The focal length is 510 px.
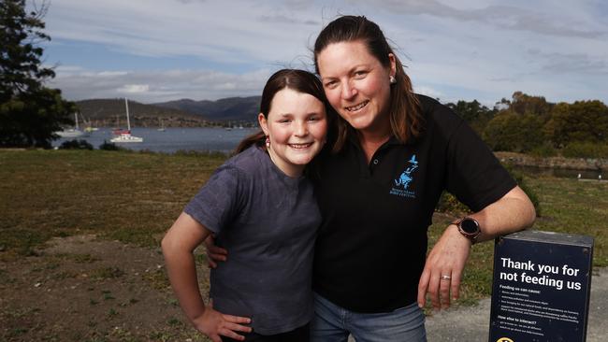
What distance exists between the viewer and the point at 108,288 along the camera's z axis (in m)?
5.99

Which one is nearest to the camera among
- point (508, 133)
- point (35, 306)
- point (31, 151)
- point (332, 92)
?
point (332, 92)

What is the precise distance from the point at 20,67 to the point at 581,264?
3668 centimetres

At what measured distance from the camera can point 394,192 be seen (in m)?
2.06

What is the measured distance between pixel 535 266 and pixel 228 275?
1180 mm

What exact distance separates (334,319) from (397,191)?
678 mm

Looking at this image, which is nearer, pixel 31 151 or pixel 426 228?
pixel 426 228

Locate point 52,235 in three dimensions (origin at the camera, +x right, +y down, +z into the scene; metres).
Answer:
(-4.19, 1.08, 8.55)

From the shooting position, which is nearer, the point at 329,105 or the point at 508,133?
the point at 329,105

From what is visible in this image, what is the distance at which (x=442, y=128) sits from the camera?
206 centimetres

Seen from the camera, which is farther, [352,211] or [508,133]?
[508,133]

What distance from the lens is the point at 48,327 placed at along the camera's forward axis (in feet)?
15.9

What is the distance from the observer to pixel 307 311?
7.36ft

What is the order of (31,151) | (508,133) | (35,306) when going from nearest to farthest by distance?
(35,306) < (31,151) < (508,133)

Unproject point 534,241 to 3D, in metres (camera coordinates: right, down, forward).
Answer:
(0.81, 0.25, 1.79)

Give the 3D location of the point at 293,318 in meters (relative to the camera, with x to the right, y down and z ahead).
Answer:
(-0.05, 0.62, 2.17)

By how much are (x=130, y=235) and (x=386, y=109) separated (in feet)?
24.4

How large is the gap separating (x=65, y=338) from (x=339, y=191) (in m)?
3.66

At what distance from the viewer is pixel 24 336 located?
15.2 feet

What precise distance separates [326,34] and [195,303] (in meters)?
1.20

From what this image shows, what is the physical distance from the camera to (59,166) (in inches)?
780

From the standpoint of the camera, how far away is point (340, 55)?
196cm

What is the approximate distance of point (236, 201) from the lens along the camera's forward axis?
6.47 feet
